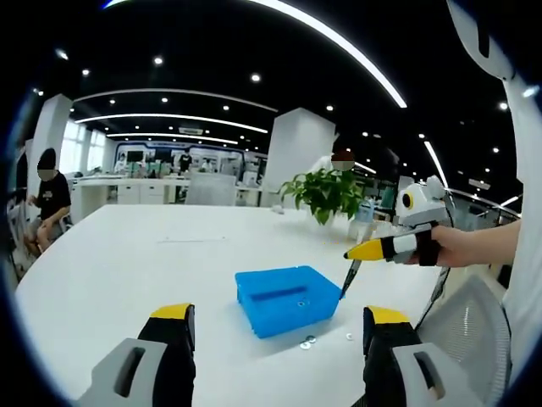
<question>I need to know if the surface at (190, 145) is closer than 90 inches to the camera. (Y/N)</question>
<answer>N</answer>
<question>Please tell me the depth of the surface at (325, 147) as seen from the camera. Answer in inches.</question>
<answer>125.5</answer>
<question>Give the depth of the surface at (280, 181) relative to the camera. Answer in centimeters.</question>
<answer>322.5</answer>
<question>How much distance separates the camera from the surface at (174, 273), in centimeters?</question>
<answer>33.6</answer>
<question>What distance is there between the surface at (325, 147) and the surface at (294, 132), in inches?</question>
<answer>27.4</answer>
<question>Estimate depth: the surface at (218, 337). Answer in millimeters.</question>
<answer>209</answer>
